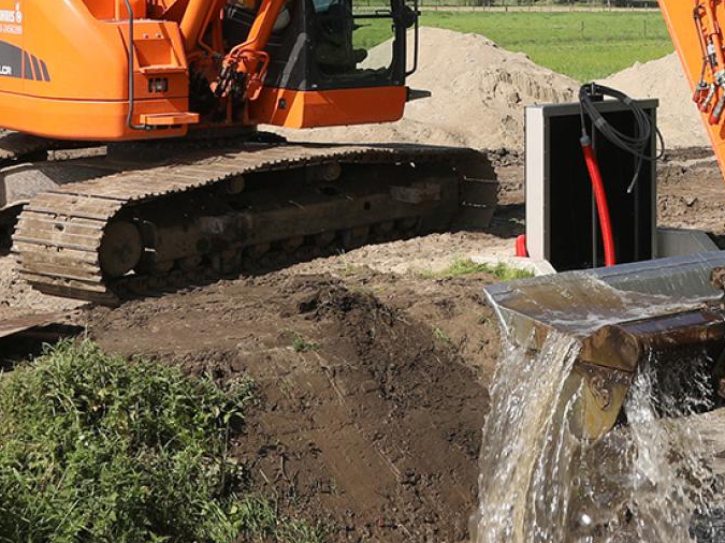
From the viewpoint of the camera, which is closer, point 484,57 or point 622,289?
point 622,289

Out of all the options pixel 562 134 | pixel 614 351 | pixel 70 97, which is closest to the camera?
pixel 614 351

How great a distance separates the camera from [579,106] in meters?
10.2

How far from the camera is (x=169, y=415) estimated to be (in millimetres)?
8244

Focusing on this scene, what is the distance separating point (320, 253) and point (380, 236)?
0.72 meters

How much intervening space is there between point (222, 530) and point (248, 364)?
1392 mm

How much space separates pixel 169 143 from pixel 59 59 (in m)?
1.21

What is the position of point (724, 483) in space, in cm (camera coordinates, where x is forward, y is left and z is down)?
(951, -218, 129)

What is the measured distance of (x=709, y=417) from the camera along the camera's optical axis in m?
10.9

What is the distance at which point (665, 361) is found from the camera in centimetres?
684

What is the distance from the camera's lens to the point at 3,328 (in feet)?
31.6

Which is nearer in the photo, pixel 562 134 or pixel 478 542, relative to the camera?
pixel 478 542

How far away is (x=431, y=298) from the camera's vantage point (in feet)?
34.9

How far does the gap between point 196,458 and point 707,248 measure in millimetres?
4242

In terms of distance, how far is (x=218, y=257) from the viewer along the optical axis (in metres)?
12.4

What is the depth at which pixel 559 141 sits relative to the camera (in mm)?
10472

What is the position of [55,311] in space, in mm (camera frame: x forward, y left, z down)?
(11450, 2083, 271)

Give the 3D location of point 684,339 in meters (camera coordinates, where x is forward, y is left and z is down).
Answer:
(6.87, -1.40, 0.30)

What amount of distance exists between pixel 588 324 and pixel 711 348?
584 mm

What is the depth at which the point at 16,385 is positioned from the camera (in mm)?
8210

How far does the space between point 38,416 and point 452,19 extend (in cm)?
6150

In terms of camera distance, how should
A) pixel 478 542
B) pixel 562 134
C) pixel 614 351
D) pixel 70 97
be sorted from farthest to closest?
pixel 70 97, pixel 562 134, pixel 478 542, pixel 614 351

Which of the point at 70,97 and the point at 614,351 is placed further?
the point at 70,97
